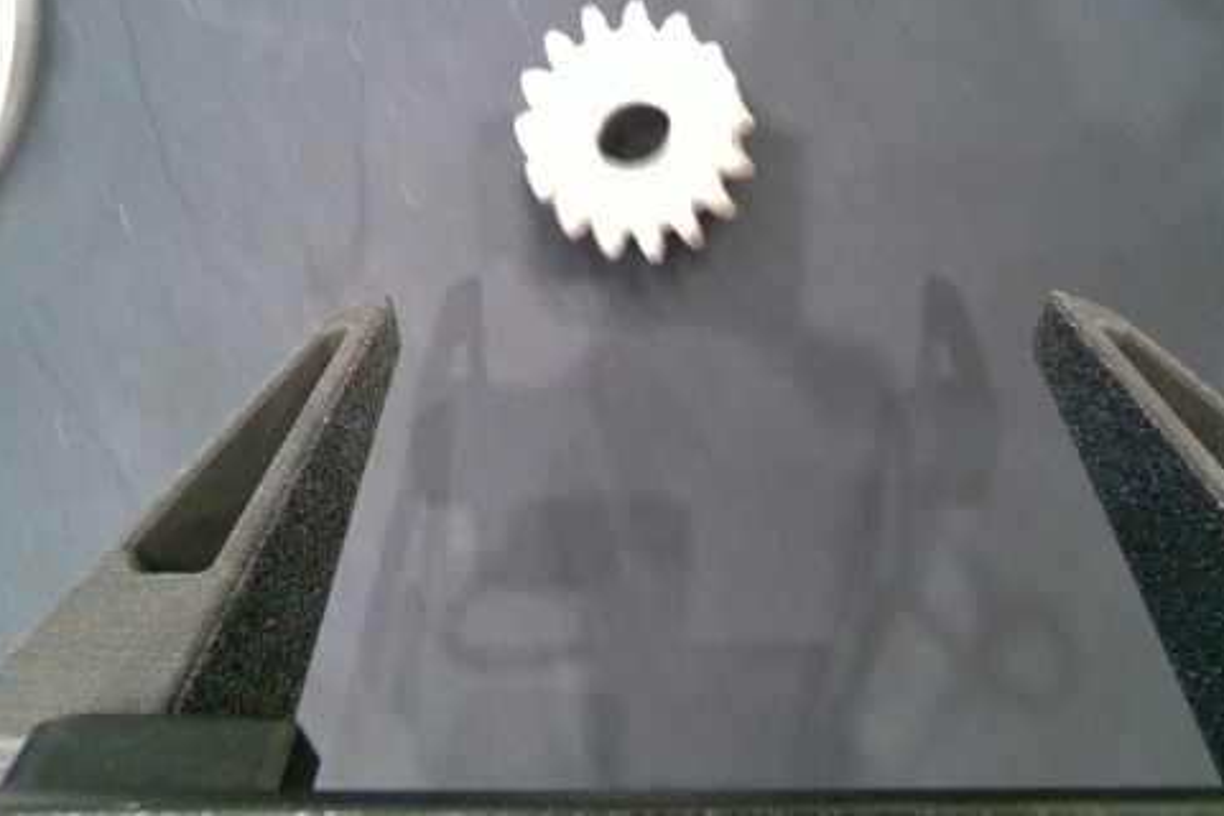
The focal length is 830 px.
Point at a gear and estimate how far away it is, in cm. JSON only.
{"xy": [656, 169], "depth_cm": 15.7}
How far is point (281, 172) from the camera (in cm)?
17.9
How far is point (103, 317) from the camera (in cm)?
18.7
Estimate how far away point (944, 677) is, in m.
0.20
